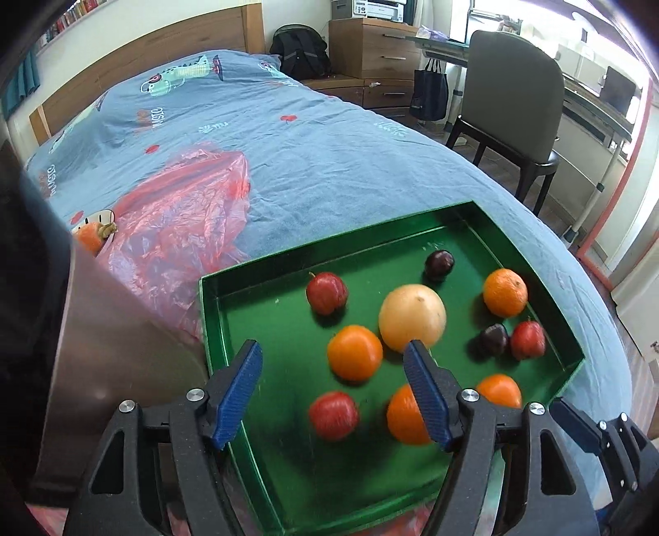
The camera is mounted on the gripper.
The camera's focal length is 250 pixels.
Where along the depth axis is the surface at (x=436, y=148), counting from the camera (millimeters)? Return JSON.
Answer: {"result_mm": 394}
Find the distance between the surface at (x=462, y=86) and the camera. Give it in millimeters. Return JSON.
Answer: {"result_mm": 1108}
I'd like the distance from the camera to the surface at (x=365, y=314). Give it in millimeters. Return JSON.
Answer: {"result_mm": 210}
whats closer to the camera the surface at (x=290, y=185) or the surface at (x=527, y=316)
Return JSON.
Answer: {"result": "surface at (x=527, y=316)"}
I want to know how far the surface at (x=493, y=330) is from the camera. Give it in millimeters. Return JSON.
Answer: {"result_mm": 172}
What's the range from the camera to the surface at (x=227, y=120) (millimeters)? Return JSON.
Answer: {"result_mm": 523}
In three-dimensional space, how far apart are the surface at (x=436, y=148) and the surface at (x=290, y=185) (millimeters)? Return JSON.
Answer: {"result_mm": 288}
